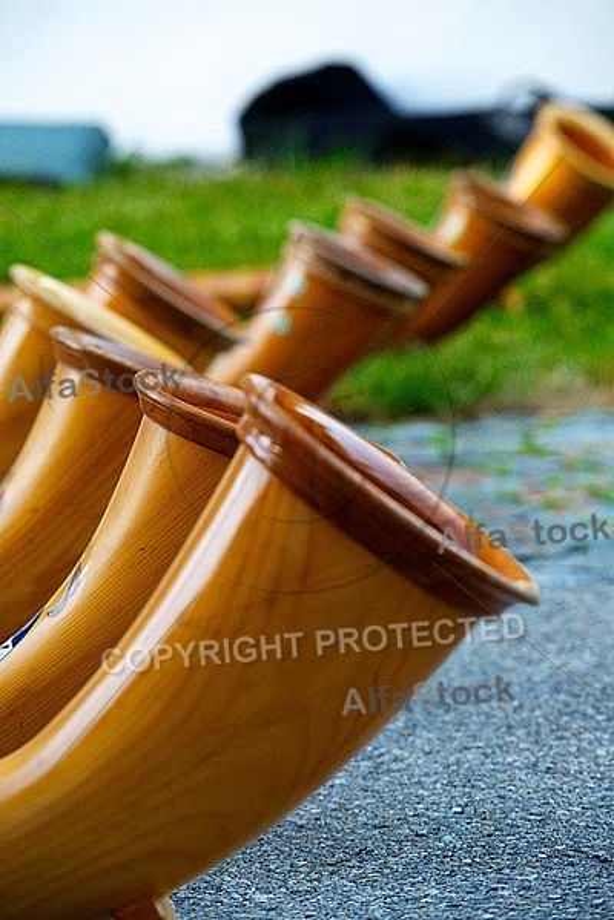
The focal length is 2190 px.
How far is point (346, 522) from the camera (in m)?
1.23
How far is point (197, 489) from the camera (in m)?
1.35
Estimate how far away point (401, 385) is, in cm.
294.1
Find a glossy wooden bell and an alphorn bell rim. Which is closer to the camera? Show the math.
Glossy wooden bell: pixel (321, 313), depth ≈ 221.3 cm
Alphorn bell rim: pixel (375, 500), depth ≈ 122.5 cm
Comparison: 122.5 < 221.3
Answer: alphorn bell rim
